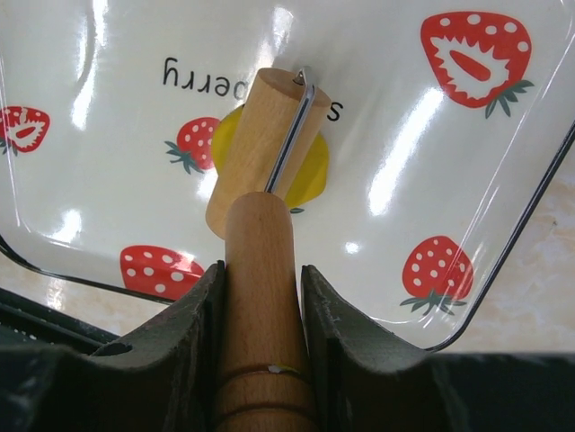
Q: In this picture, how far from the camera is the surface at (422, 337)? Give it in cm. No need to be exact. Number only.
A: 30
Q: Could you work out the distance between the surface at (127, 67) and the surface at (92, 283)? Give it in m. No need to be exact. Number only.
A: 0.17
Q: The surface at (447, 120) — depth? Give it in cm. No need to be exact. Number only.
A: 22
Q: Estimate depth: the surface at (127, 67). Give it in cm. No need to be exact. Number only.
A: 23
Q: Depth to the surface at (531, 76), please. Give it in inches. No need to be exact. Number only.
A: 8
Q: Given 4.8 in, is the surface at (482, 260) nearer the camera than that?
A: No.
